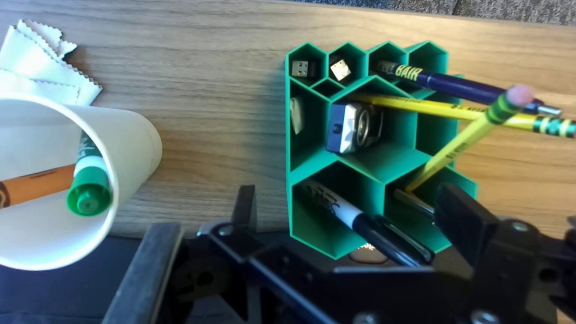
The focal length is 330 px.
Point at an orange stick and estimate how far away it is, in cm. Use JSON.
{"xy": [41, 184], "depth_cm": 18.7}
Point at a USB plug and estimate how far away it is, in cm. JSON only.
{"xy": [299, 69], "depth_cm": 24.6}
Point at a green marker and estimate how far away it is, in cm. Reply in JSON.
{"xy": [92, 180], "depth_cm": 15.7}
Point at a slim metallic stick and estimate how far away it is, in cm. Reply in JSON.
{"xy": [413, 201], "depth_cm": 21.3}
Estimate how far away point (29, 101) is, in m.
0.160
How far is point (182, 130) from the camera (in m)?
0.264
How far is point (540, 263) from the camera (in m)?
0.103
